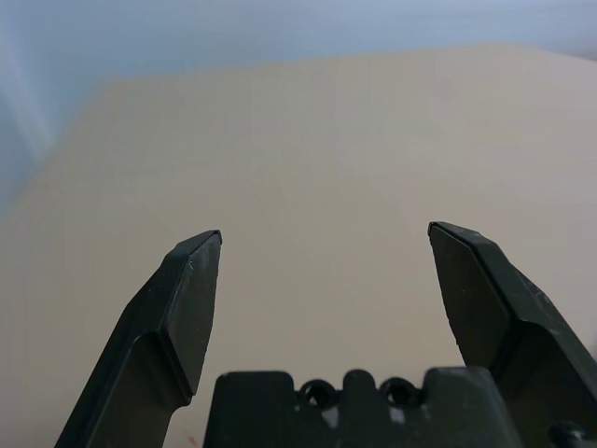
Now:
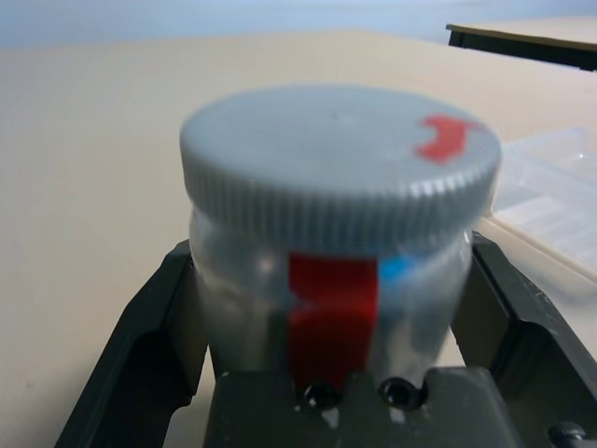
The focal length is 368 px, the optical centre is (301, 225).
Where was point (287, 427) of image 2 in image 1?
on the gripper
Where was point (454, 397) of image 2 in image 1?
on the gripper
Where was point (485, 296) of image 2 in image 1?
on the gripper
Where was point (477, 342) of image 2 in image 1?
on the gripper
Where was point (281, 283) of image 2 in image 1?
out of view
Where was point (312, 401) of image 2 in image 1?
on the gripper
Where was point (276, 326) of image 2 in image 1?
out of view
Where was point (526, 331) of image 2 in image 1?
on the gripper
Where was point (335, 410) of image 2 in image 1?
on the gripper
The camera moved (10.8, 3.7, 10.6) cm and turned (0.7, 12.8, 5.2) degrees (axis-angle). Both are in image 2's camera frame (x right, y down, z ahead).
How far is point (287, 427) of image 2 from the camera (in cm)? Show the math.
Same point in image 1: it moves with the camera, so can't triangulate
Depth by eye ≈ 5.6 cm
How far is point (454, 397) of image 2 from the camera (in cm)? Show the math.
Same point in image 1: it moves with the camera, so can't triangulate
Depth by eye ≈ 5.9 cm
